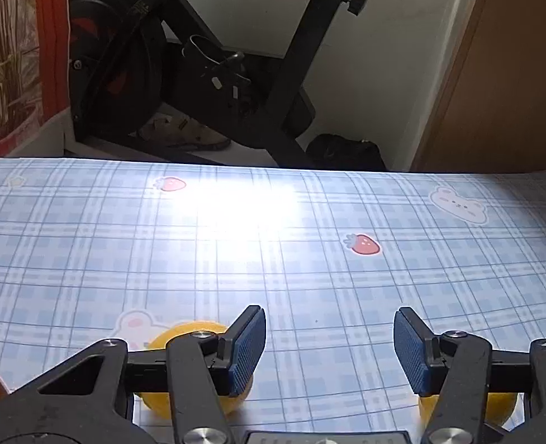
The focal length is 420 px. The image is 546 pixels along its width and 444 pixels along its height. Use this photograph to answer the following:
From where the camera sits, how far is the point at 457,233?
317 millimetres

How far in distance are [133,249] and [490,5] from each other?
0.414 m

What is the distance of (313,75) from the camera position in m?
0.939

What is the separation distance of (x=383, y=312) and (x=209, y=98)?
726 mm

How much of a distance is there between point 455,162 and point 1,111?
2.616 feet

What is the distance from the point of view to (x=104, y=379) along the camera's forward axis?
0.253 ft

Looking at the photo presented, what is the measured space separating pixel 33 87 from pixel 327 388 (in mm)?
822

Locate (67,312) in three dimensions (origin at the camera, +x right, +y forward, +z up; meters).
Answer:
(-0.127, 0.229, -0.055)

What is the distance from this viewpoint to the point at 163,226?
0.961ft

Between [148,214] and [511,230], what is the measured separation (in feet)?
1.006

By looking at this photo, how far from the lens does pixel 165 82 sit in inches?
35.25

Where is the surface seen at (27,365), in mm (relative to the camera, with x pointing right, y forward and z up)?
(-143, 197, -80)

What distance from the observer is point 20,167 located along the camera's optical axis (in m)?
0.330

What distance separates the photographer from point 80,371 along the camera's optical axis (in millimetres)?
82

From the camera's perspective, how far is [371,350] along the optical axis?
0.231m

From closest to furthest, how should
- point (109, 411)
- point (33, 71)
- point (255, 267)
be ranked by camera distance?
point (109, 411) → point (255, 267) → point (33, 71)

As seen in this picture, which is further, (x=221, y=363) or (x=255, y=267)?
(x=255, y=267)

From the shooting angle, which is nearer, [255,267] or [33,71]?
[255,267]

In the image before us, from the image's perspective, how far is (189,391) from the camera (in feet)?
0.253

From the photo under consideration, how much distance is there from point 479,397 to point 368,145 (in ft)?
3.169

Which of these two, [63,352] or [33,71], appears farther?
[33,71]

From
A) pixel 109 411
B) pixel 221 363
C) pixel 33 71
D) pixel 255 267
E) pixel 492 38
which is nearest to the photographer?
pixel 109 411

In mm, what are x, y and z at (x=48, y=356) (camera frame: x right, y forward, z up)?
(-131, 204, -76)
